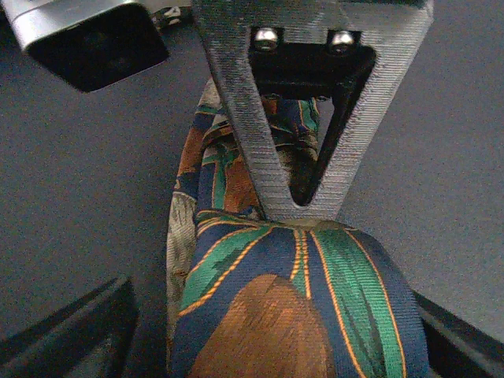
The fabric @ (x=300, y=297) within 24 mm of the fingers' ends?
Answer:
No.
